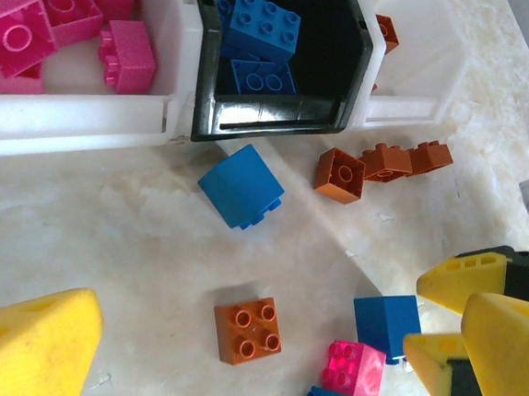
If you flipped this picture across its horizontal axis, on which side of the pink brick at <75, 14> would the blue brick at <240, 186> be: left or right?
right
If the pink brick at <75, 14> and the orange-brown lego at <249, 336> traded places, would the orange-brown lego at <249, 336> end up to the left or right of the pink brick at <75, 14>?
left
